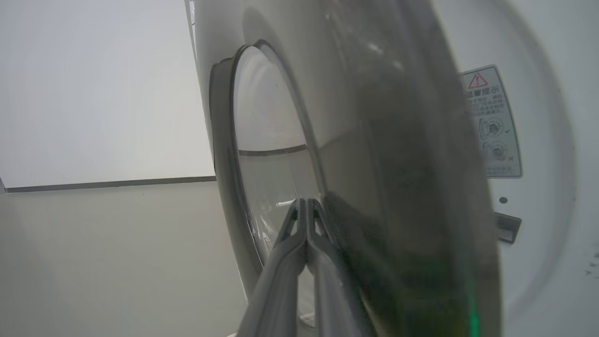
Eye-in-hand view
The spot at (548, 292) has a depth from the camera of 169 millimeters.
